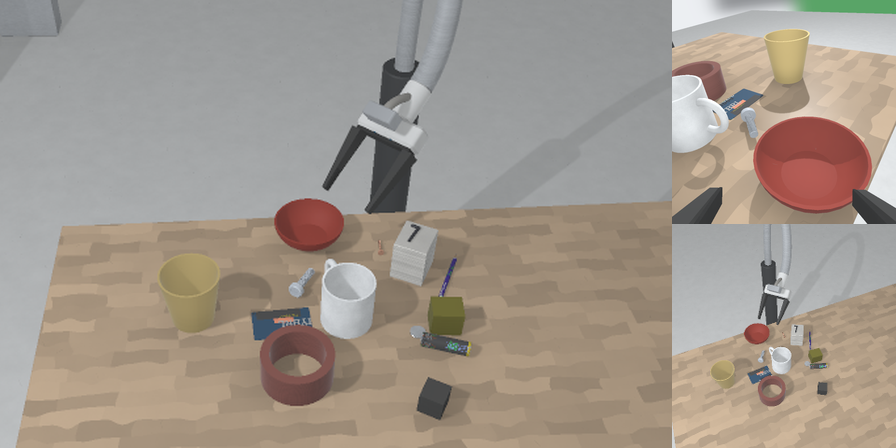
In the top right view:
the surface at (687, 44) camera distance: 67 cm
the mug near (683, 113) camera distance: 21 cm
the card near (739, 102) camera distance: 33 cm
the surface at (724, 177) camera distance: 21 cm
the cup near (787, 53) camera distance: 33 cm
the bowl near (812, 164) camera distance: 21 cm
